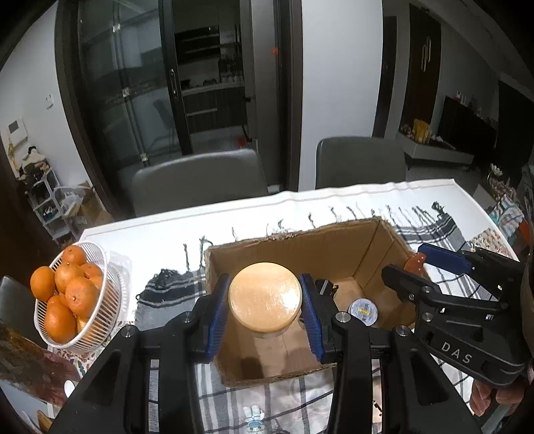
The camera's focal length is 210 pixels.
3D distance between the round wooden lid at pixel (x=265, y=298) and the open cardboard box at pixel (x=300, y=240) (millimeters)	149
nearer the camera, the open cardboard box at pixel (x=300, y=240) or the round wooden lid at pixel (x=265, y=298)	round wooden lid
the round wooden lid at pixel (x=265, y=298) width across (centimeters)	3.6
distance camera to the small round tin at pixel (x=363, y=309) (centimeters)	27.3
